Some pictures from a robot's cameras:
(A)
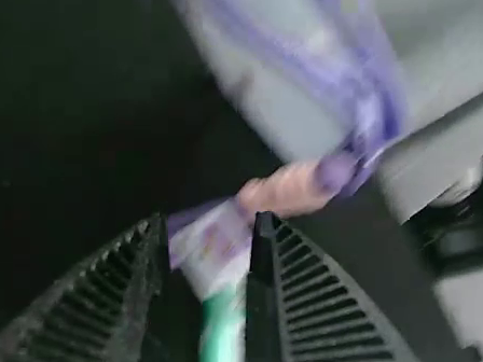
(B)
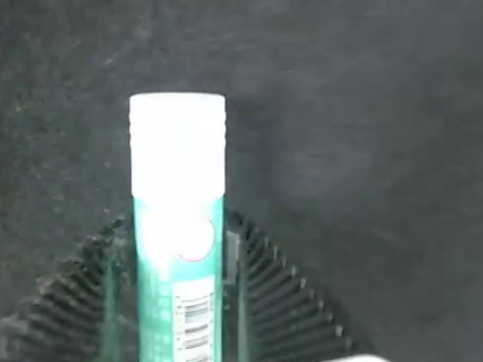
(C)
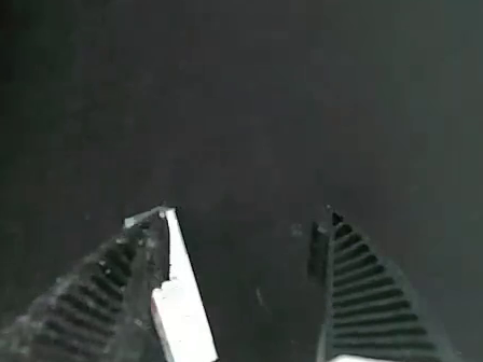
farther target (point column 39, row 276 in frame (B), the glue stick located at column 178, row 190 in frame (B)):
point column 39, row 276 in frame (B)
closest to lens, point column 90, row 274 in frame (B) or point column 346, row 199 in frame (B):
point column 90, row 274 in frame (B)
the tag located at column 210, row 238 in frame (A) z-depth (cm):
25.5
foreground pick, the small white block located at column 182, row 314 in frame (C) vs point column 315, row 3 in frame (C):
small white block located at column 182, row 314 in frame (C)
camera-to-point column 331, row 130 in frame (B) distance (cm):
15.6
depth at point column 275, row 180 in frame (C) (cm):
21.8
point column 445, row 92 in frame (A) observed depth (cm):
44.0
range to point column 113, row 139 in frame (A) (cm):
27.0
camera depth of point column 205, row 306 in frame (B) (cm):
12.8
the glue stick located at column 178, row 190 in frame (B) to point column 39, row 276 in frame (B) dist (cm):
7.1
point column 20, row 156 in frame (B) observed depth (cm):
14.6
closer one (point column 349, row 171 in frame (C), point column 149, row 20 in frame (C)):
point column 149, row 20 in frame (C)
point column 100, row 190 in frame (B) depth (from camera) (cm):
15.2
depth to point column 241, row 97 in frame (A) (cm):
36.7
